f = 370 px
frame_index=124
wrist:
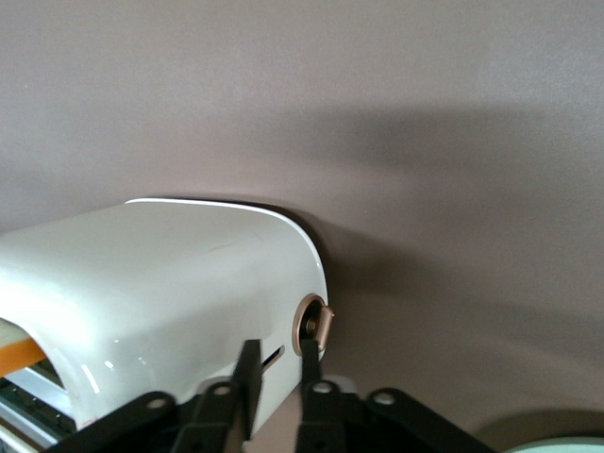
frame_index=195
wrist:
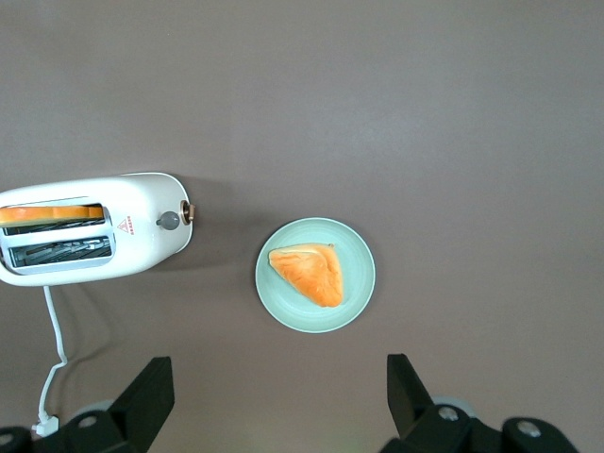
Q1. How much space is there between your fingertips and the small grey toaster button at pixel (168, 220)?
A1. ~35.4 centimetres

